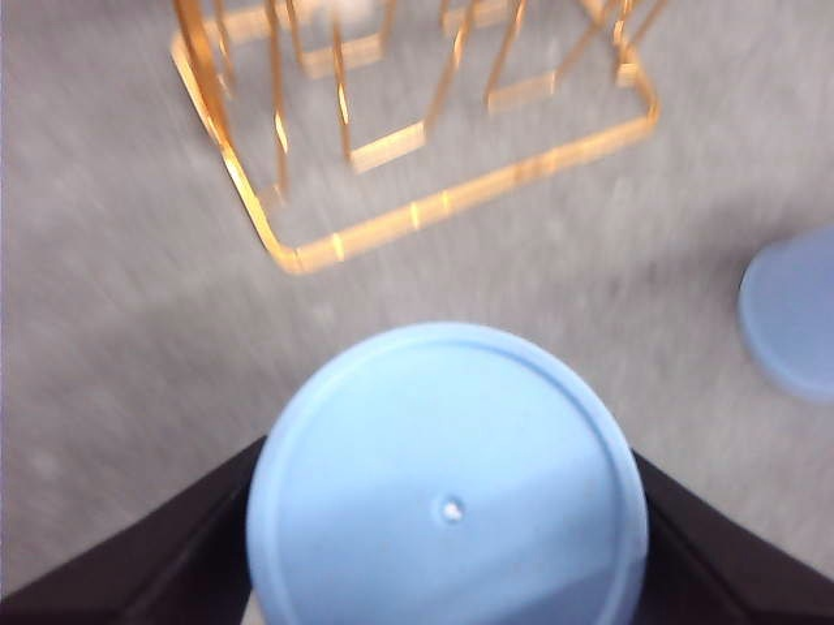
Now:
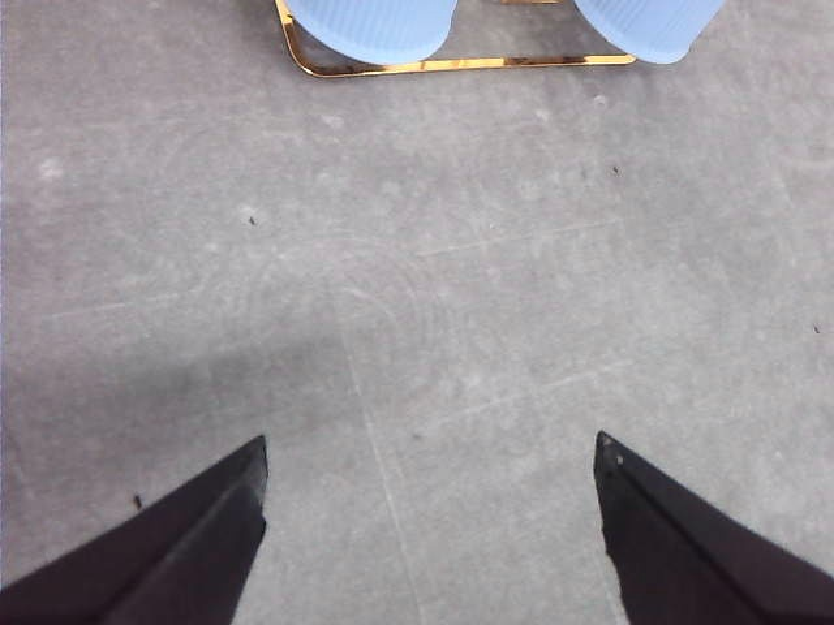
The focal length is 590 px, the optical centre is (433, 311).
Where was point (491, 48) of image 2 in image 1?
[483, 167]
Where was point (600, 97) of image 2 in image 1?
[621, 179]
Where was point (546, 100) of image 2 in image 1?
[556, 206]
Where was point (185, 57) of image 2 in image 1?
[156, 287]
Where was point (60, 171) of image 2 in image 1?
[51, 458]
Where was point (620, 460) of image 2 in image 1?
on the gripper
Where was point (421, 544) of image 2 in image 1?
out of view
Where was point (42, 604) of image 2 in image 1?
on the gripper
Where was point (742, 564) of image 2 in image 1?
on the gripper
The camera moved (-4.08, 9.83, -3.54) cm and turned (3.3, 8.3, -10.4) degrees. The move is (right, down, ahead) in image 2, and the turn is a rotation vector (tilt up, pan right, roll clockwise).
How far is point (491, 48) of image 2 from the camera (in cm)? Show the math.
Match in image 1: (483, 167)
Lens distortion: small
With the camera's turn undone = (483, 167) rotated by (-3.3, -8.3, 10.4) degrees = (419, 206)
Shift in y = 206 - 48 = 158 px
Pixels from centre = 206 - 311 = -105 px
Depth = (focal length * move down - pixels from centre * move ahead) / shift = (590 * 9.83 - (-105) * (-3.54)) / 158 = (5799.7 - 371.7) / 158 = 5428 / 158 = 34.4 cm
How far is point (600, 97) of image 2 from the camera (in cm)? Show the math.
Match in image 1: (621, 179)
Lens distortion: small
With the camera's turn undone = (621, 179) rotated by (-3.3, -8.3, 10.4) degrees = (546, 245)
Shift in y = 245 - 97 = 148 px
Pixels from centre = 245 - 311 = -66 px
Depth = (focal length * move down - pixels from centre * move ahead) / shift = (590 * 9.83 - (-66) * (-3.54)) / 148 = (5799.7 - 233.64) / 148 = 5566.06 / 148 = 37.6 cm
